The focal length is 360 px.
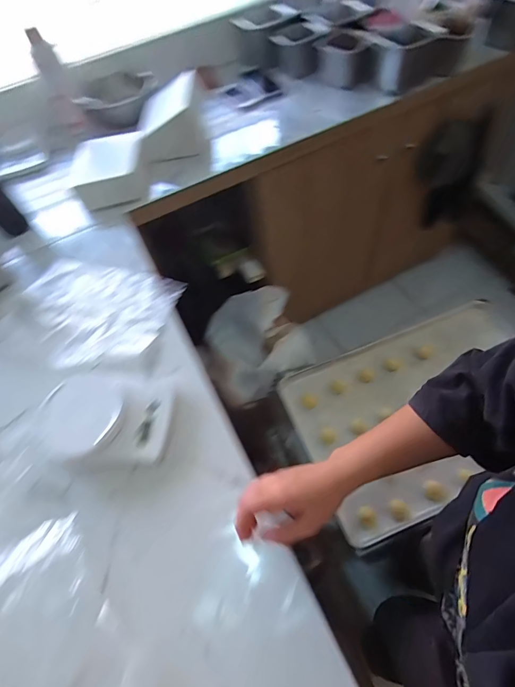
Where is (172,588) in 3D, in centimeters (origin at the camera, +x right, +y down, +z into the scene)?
(-10.0, 28.8, 42.5)

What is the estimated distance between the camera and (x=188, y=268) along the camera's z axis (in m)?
1.136

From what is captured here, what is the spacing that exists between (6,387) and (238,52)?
1.131 metres

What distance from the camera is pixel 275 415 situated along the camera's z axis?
112.1 cm

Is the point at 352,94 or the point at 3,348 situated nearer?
the point at 3,348

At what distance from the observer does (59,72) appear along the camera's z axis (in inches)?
34.40

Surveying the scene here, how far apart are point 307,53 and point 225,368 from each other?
86.6 centimetres

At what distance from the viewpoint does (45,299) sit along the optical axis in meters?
0.680

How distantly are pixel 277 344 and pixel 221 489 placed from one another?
492 millimetres

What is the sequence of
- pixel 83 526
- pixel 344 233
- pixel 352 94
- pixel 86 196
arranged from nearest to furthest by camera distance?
pixel 83 526
pixel 86 196
pixel 352 94
pixel 344 233

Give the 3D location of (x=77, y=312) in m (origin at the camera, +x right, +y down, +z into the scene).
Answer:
(-0.327, -0.056, 0.657)

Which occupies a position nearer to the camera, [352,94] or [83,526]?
[83,526]

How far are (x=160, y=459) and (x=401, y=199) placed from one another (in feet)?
4.068

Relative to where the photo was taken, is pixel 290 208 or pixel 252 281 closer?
pixel 252 281

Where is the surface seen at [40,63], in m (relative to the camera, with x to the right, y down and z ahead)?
(-0.517, -0.666, 0.860)

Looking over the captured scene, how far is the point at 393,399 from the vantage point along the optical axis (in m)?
0.851

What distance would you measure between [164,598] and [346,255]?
5.202 feet

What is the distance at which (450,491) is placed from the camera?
28.90 inches

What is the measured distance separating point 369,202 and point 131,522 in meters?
1.291

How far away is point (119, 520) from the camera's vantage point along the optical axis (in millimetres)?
460

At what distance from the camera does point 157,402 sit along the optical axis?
0.527 meters

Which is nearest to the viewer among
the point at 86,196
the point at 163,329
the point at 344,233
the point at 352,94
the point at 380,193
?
the point at 163,329

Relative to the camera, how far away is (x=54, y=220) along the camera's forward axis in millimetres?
829
